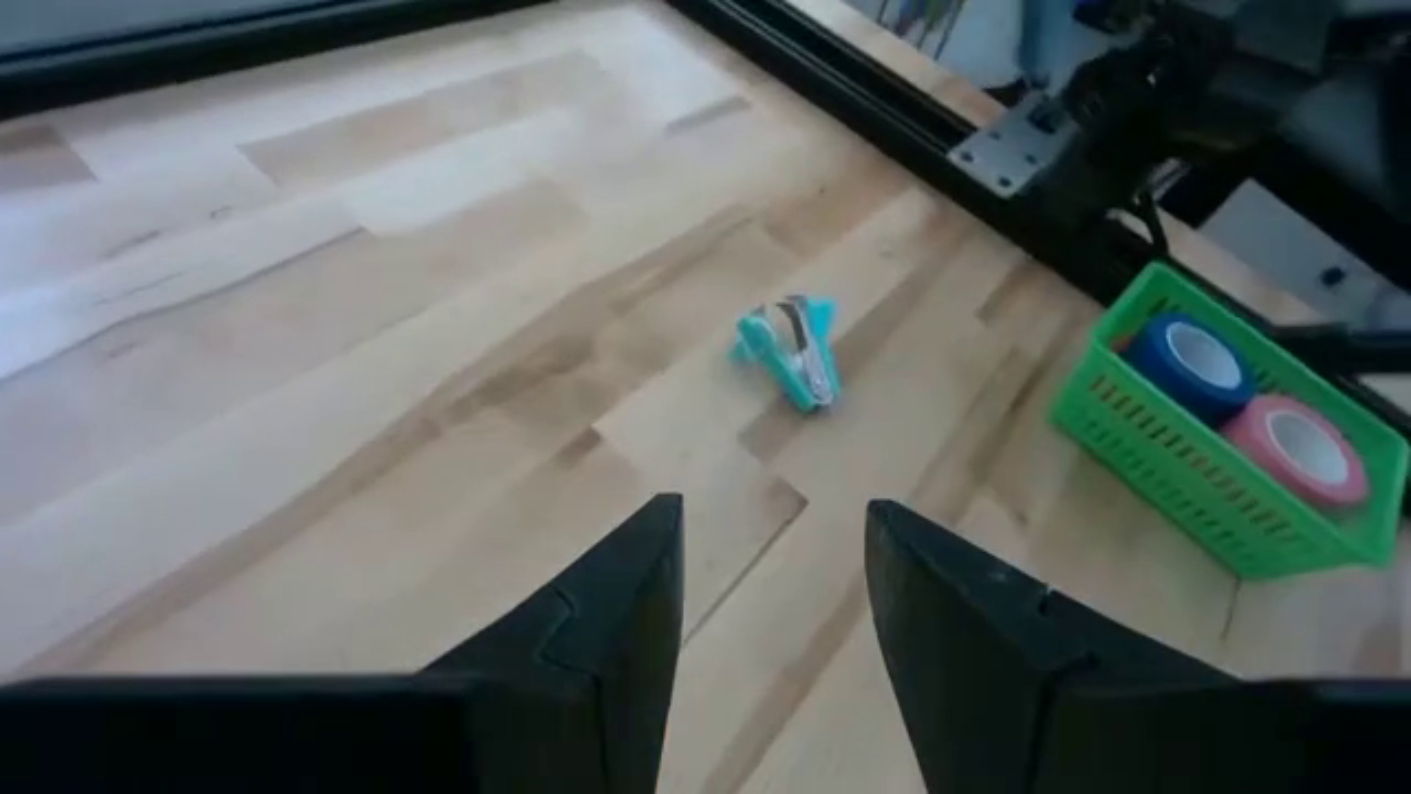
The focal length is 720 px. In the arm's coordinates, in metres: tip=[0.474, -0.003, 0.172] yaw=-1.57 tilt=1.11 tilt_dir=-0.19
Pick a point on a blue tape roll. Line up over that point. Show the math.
Blue tape roll: pixel (1189, 362)
Going straight down, the gripper lands at: (566, 782)
Error right in the picture ≈ 0.289 m
Error up in the picture ≈ 0.211 m
Picture right, in the arm's axes = (cos(yaw), sin(yaw)) = (cos(-1.57), sin(-1.57)) = (0.001, -1.000)
Picture up, in the arm's axes = (-sin(yaw), cos(yaw)) = (1.000, 0.001)
Move = error right * picture right + error up * picture up = 0.289 * (0.001, -1.000) + 0.211 * (1.000, 0.001) = (0.211, -0.289) m
Goal = tip + move = (0.474, -0.003) + (0.211, -0.289) = (0.685, -0.292) m
Length of the move = sqrt(0.211^2 + (-0.289)^2) = 0.358 m
Lined up before moving (within 0.02 m)? 0.358 >= 0.02, so no
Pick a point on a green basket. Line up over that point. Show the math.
Green basket: pixel (1193, 477)
Going straight down, the gripper lands at: (566, 782)
Error right in the picture ≈ 0.277 m
Error up in the picture ≈ 0.147 m
Picture right, in the arm's axes = (cos(yaw), sin(yaw)) = (cos(-1.57), sin(-1.57)) = (0.001, -1.000)
Picture up, in the arm's axes = (-sin(yaw), cos(yaw)) = (1.000, 0.001)
Move = error right * picture right + error up * picture up = 0.277 * (0.001, -1.000) + 0.147 * (1.000, 0.001) = (0.147, -0.277) m
Goal = tip + move = (0.474, -0.003) + (0.147, -0.277) = (0.621, -0.280) m
Length of the move = sqrt(0.147^2 + (-0.277)^2) = 0.314 m
Lined up before moving (within 0.02 m)? 0.314 >= 0.02, so no
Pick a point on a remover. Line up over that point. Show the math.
Remover: pixel (792, 356)
Going straight down, the gripper lands at: (566, 782)
Error right in the picture ≈ 0.075 m
Error up in the picture ≈ 0.182 m
Picture right, in the arm's axes = (cos(yaw), sin(yaw)) = (cos(-1.57), sin(-1.57)) = (0.001, -1.000)
Picture up, in the arm's axes = (-sin(yaw), cos(yaw)) = (1.000, 0.001)
Move = error right * picture right + error up * picture up = 0.075 * (0.001, -1.000) + 0.182 * (1.000, 0.001) = (0.182, -0.075) m
Goal = tip + move = (0.474, -0.003) + (0.182, -0.075) = (0.656, -0.078) m
Length of the move = sqrt(0.182^2 + (-0.075)^2) = 0.197 m
Lined up before moving (within 0.02 m)? 0.197 >= 0.02, so no
